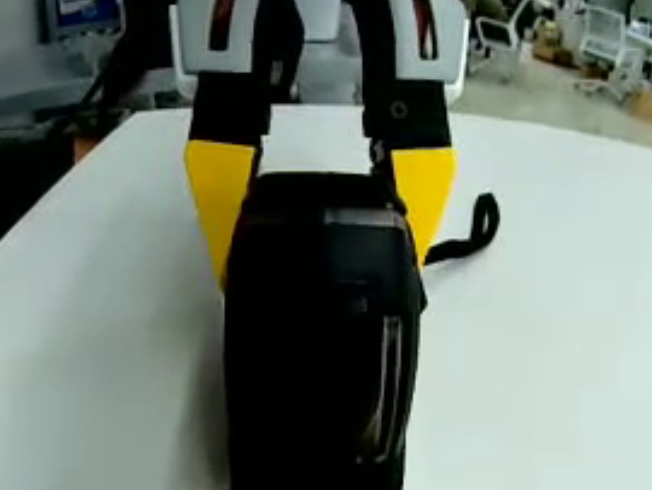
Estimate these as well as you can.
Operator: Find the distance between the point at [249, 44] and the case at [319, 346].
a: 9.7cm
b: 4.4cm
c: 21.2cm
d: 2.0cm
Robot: a
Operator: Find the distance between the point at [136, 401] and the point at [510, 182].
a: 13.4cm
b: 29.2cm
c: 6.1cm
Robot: b
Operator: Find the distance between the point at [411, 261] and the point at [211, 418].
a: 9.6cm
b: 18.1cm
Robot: a
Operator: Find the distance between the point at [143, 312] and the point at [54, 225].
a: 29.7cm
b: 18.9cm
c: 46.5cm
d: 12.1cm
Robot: d
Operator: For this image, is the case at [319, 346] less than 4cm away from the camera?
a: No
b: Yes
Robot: a
